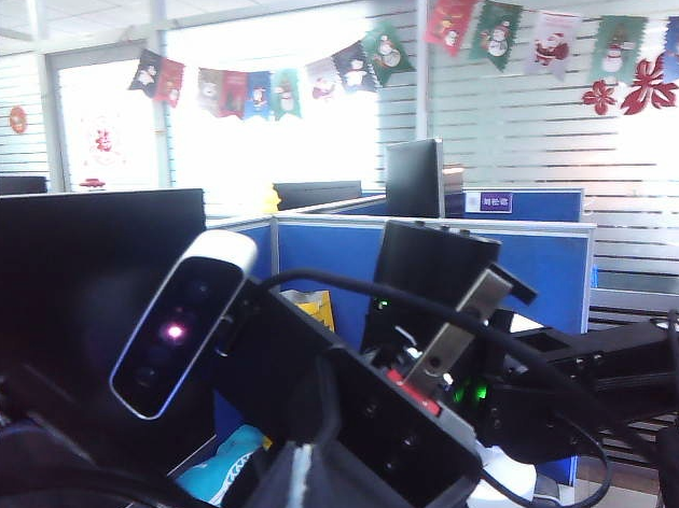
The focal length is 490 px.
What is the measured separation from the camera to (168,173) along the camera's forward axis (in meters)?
2.750

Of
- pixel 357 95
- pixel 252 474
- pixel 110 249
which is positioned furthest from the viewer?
pixel 357 95

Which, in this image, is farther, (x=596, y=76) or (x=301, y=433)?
(x=596, y=76)

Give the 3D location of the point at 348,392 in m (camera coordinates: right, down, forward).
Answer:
(0.003, 0.045, 0.160)

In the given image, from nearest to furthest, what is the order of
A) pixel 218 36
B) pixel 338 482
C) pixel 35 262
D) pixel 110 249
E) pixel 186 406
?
pixel 338 482
pixel 35 262
pixel 110 249
pixel 186 406
pixel 218 36

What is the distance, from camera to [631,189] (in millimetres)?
1882

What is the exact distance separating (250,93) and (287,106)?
21.9cm

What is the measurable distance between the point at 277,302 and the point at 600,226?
6.749 ft

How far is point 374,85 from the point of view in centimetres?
224.1

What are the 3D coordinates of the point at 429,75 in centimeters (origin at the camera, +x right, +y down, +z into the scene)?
(39.3, -77.8, 213.7)

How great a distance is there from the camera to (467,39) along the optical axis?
6.729ft

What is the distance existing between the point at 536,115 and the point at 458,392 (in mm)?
1986

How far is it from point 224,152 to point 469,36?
132.9 cm

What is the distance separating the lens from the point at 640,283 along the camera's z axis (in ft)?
6.254

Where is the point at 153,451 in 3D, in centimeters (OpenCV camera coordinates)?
(-21.9, 23.4, 58.4)

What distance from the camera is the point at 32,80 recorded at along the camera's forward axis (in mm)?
2954

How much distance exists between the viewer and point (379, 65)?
7.278 feet

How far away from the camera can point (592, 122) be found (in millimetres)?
1904

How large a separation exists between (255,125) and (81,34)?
4.045 feet

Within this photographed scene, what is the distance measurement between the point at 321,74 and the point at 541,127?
102.7 cm

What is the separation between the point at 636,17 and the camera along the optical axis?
5.898ft

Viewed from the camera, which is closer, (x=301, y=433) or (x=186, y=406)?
(x=301, y=433)

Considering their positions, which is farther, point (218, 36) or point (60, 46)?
point (60, 46)
